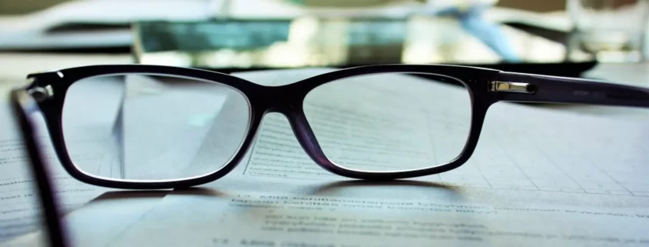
(1) Work out how far the eyeglass nose bridge near <277, 99> is from the camera's viewpoint.
Solution: 0.258 meters, roughly.
